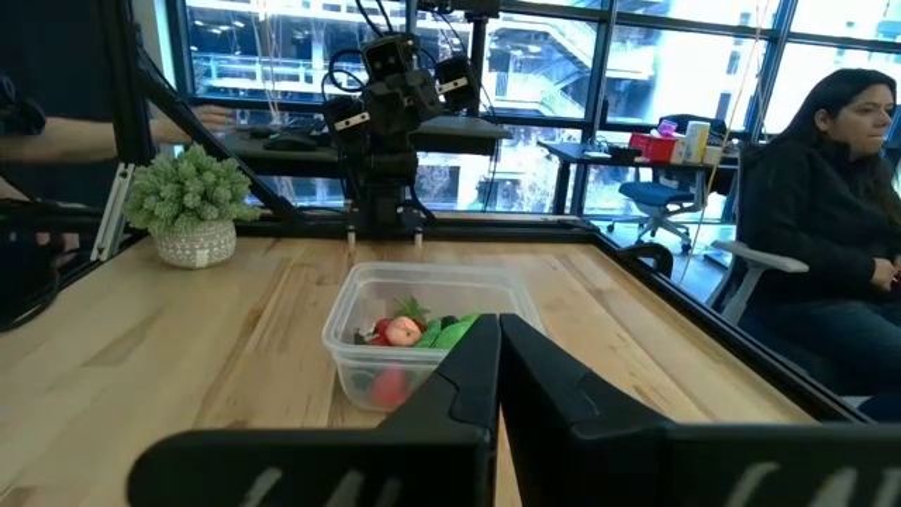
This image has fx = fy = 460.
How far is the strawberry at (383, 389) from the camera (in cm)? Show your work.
Physical size ≈ 2.7 cm
Opposite edges: (370, 389), (406, 389)
Size in pixels = 406 - 370 = 36 px
Depth = focal length · physical size / size in pixels = 460 · 2.7 / 36 = 34.5 cm
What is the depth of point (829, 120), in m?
1.245
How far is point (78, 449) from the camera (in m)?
0.301
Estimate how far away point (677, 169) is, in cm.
240.9
